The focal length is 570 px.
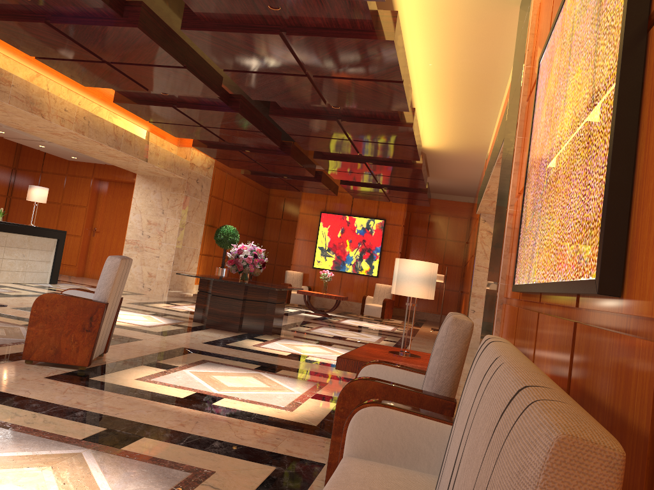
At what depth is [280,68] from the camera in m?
6.40

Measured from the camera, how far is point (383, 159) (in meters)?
10.9

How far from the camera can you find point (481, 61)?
7616mm

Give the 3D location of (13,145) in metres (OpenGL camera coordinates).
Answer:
(-8.62, 2.11, -15.54)

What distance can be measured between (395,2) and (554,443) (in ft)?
20.6

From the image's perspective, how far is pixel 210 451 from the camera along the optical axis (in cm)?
317

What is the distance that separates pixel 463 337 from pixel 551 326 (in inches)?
20.6

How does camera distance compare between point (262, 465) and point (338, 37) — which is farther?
point (338, 37)

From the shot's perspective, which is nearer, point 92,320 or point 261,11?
point 92,320

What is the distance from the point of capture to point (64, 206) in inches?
599

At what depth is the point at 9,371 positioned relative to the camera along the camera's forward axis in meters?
4.27

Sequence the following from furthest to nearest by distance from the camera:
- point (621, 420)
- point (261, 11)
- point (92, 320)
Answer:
1. point (261, 11)
2. point (92, 320)
3. point (621, 420)

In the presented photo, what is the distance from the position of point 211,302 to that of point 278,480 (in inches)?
230

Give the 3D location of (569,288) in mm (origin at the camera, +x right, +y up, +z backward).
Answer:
(770, -209, -1799)

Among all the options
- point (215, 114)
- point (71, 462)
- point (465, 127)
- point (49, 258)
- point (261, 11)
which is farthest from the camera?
point (49, 258)

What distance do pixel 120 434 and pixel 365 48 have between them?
3.99 m

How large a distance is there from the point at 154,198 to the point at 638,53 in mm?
12707

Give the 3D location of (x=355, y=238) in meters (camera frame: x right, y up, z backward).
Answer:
(0.85, -0.47, -16.86)

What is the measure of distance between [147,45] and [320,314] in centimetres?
887

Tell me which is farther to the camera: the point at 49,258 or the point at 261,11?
the point at 49,258

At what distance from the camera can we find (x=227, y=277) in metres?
9.56

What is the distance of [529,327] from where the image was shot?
2.95 metres

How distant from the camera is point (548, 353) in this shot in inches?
91.5
